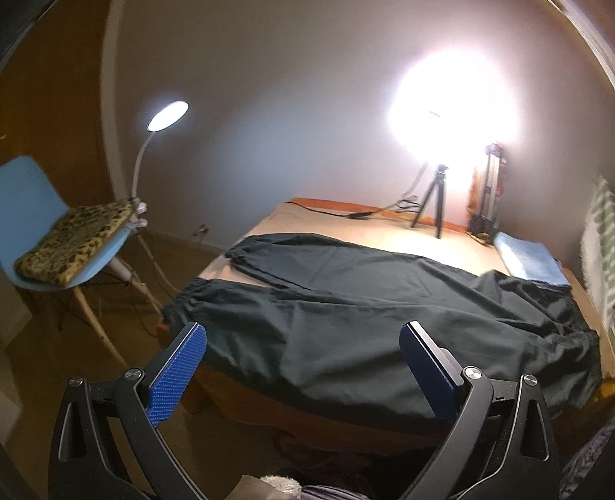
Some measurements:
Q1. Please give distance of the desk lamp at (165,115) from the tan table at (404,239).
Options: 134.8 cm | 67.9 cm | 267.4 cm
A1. 67.9 cm

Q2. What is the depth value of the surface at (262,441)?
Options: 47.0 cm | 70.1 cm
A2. 47.0 cm

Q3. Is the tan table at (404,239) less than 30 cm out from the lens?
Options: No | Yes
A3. No

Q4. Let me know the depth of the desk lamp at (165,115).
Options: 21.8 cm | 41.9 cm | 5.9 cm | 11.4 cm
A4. 41.9 cm

